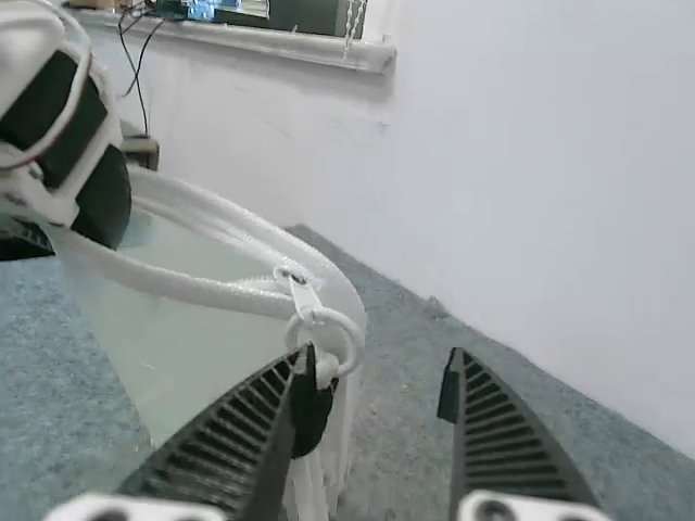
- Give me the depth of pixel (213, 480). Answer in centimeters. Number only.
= 8.1
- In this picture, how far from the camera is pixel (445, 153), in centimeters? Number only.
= 50.5
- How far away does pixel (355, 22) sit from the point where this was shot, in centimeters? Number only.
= 56.3
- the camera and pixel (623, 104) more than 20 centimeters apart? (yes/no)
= Yes.
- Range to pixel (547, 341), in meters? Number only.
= 0.454
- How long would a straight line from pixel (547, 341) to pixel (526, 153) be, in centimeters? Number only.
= 17.4
